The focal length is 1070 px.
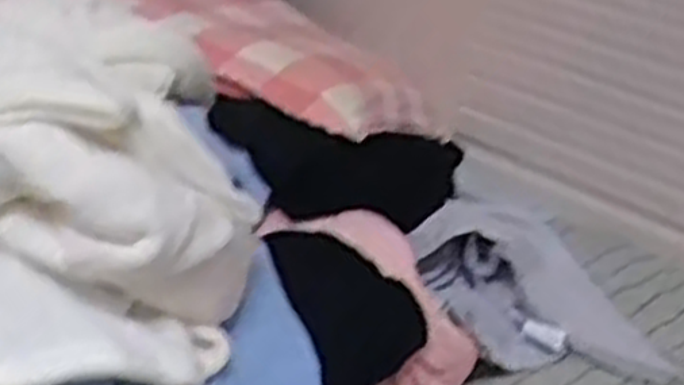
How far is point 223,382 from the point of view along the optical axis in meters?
0.772

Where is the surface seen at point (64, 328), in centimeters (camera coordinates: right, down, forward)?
(-17.8, 8.7, 67.3)

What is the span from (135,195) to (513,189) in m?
0.839

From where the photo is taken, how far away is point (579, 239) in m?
1.417

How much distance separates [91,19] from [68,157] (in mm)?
425

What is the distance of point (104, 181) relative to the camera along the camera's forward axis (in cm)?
70.0

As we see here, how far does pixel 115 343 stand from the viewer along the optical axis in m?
0.668

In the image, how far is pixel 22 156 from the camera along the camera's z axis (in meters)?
0.672

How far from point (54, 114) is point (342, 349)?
329 millimetres

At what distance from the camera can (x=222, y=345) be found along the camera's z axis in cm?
77.7

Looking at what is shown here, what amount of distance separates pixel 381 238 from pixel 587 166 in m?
0.484

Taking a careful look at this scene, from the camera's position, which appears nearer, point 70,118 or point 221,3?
point 70,118

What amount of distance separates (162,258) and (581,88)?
2.716ft

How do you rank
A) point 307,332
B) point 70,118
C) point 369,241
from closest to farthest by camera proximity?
point 70,118 → point 307,332 → point 369,241

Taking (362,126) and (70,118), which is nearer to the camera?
(70,118)

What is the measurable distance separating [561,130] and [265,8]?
429mm

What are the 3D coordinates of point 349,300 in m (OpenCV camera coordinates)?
(0.006, 0.093, 0.920)

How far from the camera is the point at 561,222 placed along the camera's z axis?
1438 mm

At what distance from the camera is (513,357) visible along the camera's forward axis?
1.105 m

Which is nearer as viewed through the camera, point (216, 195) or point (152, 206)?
point (152, 206)

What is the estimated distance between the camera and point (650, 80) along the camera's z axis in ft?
4.340

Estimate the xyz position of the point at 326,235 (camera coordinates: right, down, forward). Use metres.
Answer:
(-0.014, 0.040, 0.976)

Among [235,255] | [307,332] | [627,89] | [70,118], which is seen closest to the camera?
[70,118]
